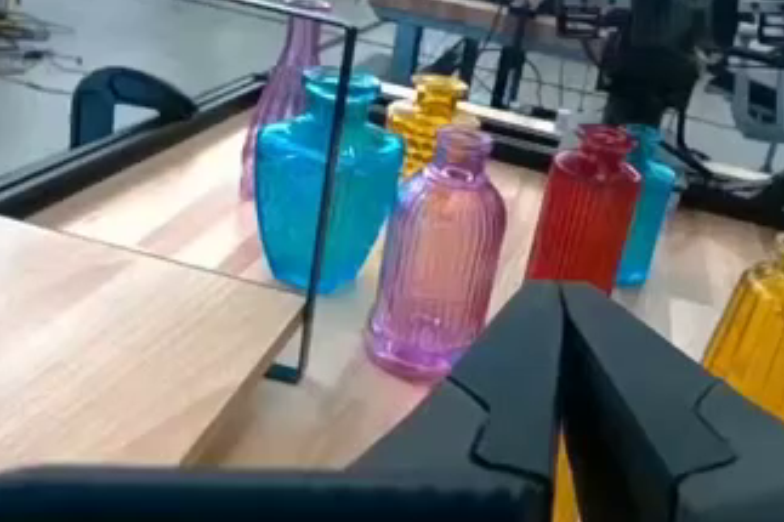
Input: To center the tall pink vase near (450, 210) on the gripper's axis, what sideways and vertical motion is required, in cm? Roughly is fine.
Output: 3 cm to the left and 9 cm down
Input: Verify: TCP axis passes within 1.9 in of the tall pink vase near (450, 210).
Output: no
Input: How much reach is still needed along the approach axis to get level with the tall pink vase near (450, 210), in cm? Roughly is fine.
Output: around 27 cm
